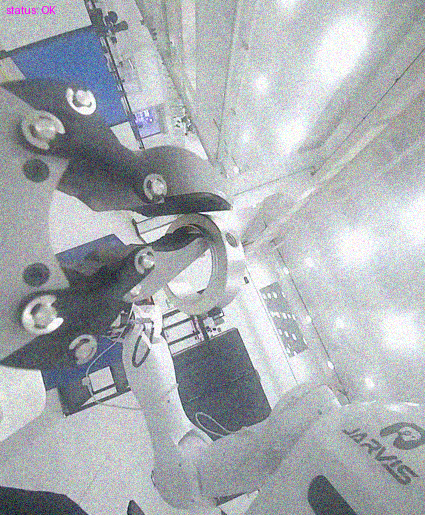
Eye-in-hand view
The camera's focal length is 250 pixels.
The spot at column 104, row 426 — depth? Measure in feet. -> 6.8 feet
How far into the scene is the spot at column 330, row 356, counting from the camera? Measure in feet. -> 19.9 feet
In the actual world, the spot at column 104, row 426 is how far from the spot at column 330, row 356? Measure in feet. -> 18.0 feet
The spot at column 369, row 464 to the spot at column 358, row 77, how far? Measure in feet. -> 13.0 feet
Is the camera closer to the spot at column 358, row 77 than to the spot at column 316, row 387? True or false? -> false
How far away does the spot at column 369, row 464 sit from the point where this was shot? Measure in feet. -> 0.6 feet
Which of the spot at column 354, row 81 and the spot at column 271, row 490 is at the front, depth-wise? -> the spot at column 271, row 490
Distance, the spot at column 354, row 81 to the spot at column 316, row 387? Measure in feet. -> 12.6 feet
